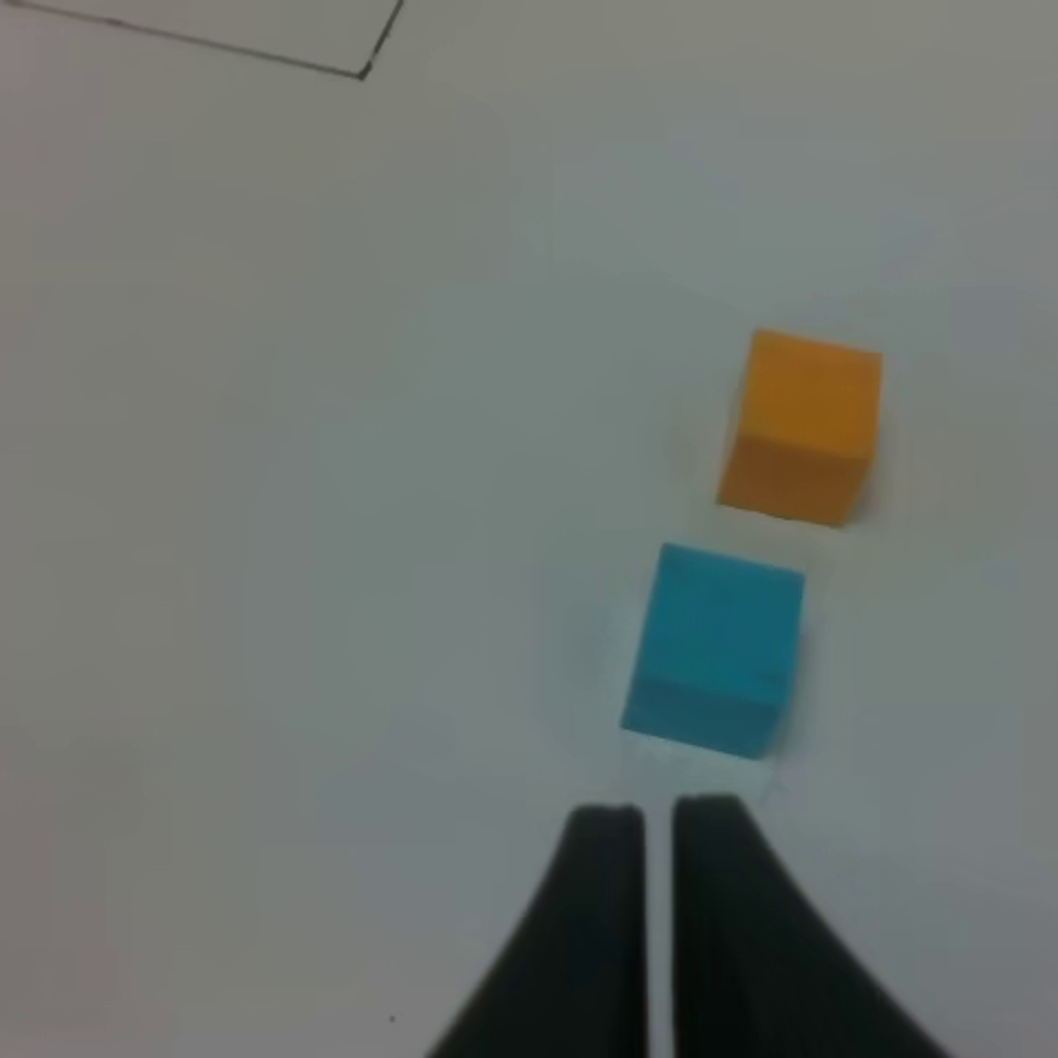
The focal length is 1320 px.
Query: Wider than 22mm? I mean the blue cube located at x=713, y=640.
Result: yes
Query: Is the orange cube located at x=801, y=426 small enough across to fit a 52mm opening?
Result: yes
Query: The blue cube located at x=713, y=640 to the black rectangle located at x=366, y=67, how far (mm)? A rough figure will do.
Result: 290mm
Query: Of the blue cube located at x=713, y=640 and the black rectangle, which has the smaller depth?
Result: the blue cube
